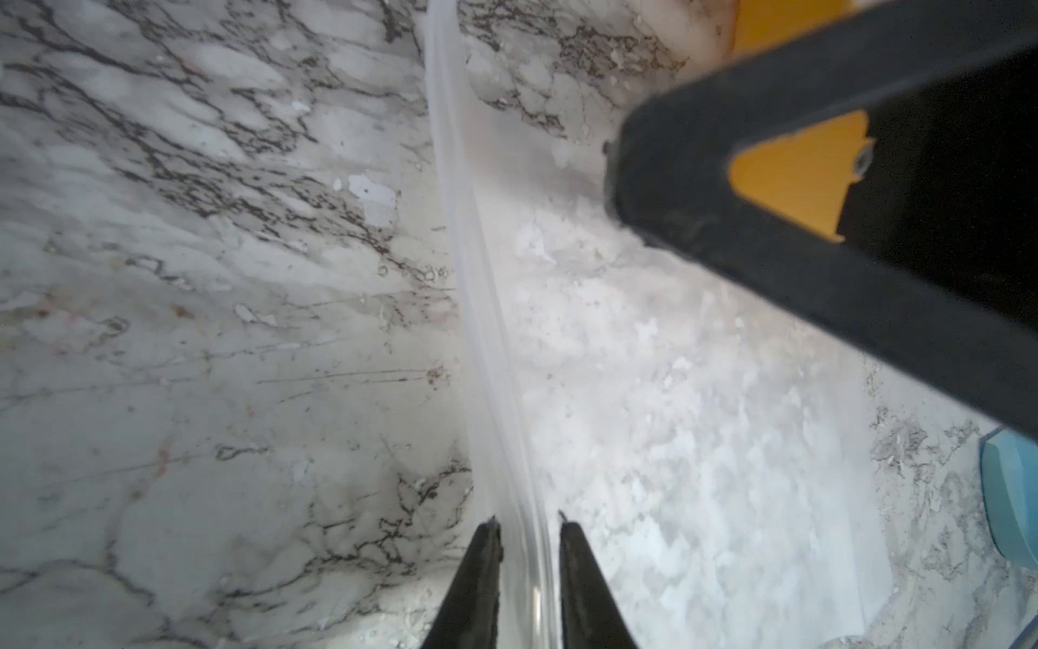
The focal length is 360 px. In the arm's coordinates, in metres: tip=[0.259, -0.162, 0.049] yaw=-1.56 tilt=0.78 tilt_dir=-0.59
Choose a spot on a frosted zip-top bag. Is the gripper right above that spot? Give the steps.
Frosted zip-top bag: at (617, 392)
Going straight down, the gripper lands at: (473, 500)
Error right in the image ≈ 0.065 m
Error up in the image ≈ 0.034 m
Image right, in the arm's axes = (cos(yaw), sin(yaw)) = (cos(-1.56), sin(-1.56)) = (0.011, -1.000)
Image up, in the arm's axes = (-sin(yaw), cos(yaw)) = (1.000, 0.011)
Move = error right * image right + error up * image up = 0.065 * (0.011, -1.000) + 0.034 * (1.000, 0.011) = (0.035, -0.065) m
Target = tip + move = (0.259, -0.162) + (0.035, -0.065) = (0.294, -0.227) m
Distance to move = sqrt(0.035^2 + (-0.065)^2) = 0.074 m
Lined up (within 0.02 m)? 0.074 >= 0.02, so no
